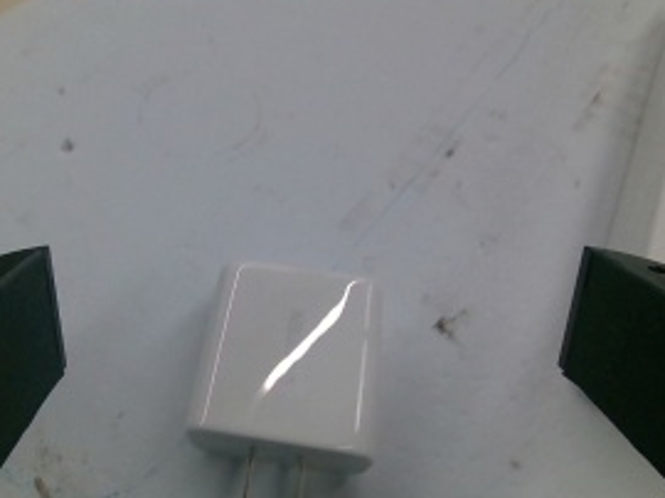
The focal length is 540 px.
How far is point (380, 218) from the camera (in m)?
0.194
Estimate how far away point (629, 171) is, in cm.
20.3
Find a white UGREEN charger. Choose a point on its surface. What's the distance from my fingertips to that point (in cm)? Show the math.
Where the fingertips would meet: pixel (309, 296), depth: about 11.4 cm
White UGREEN charger: pixel (291, 351), depth: about 13.7 cm
Ahead = object depth - fingertip depth = 13.7 - 11.4 = 2.3 cm
Right of the fingertips: about -0.2 cm
Down from the fingertips: about 1.6 cm
Distance = sqrt(ahead^2 + right^2 + down^2) = sqrt(2.3^2 + (-0.2)^2 + 1.6^2) = 2.8 cm
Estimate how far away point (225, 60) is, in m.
0.238
